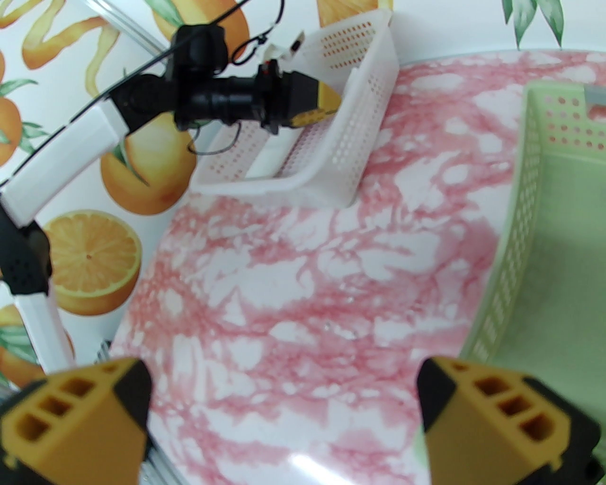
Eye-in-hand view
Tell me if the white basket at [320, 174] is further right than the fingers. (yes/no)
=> yes
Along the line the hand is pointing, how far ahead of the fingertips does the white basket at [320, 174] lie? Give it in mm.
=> 227 millimeters
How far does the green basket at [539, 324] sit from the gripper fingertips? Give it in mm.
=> 209 millimeters
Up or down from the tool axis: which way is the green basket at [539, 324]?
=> down
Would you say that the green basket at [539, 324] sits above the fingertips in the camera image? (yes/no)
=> yes
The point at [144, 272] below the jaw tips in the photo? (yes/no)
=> no
